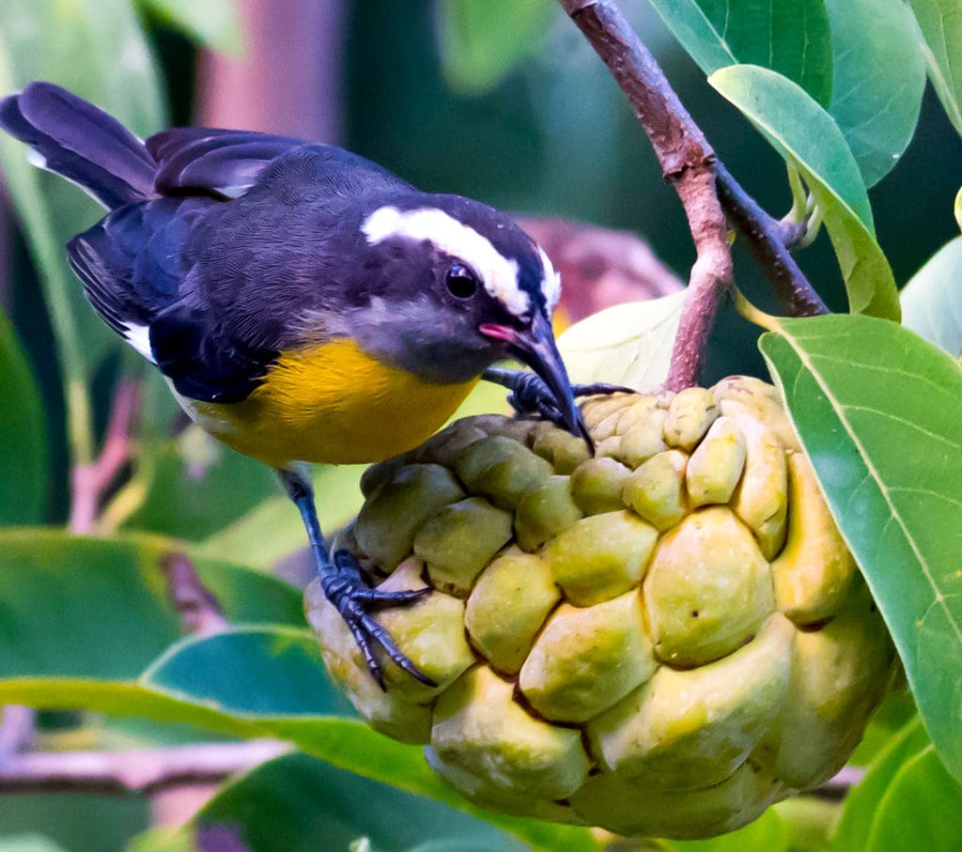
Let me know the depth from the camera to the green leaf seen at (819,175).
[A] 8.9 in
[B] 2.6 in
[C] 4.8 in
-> A
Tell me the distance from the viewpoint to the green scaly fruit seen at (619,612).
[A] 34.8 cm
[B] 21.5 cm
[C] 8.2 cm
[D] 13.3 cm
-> B
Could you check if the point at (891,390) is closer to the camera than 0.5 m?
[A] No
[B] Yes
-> B
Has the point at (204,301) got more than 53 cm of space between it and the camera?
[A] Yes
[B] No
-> B
